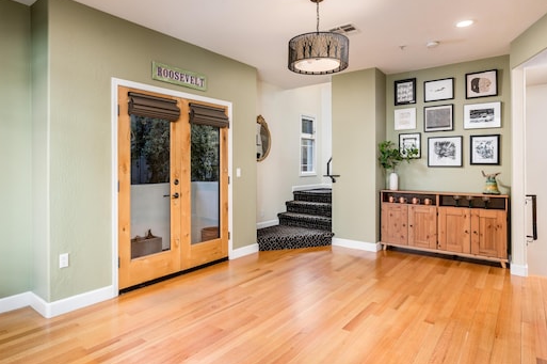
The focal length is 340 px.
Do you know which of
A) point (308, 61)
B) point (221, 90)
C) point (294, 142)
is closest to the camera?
point (308, 61)

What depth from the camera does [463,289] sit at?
3.71 metres

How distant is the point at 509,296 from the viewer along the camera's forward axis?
353 cm

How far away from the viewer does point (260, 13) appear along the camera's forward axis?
3.40 meters

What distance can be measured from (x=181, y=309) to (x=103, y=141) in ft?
5.95

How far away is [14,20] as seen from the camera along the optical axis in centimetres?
311

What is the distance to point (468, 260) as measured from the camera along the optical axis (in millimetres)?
4843

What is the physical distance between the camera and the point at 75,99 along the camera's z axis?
3.13m

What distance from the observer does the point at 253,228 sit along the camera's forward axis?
5.21 metres

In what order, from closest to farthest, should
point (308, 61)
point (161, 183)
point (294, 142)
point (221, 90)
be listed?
point (308, 61), point (161, 183), point (221, 90), point (294, 142)

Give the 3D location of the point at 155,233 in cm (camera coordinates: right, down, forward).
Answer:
(-136, 59, 385)

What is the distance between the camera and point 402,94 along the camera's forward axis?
5.49 m

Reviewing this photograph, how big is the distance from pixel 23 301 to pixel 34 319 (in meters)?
0.39

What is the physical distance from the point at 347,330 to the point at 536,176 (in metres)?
4.40

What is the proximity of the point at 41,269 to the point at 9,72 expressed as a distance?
184 centimetres

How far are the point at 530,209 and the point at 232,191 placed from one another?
14.9 feet

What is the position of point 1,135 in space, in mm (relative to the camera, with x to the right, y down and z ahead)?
(-2482, -427, 3035)

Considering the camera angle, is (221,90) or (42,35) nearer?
(42,35)

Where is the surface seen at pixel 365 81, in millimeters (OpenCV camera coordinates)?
(1427, -1561, 5363)

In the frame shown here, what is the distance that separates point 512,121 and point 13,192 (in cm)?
555

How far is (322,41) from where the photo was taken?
2.80 meters

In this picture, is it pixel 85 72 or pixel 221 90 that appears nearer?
pixel 85 72

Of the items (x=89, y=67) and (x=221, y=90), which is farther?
(x=221, y=90)
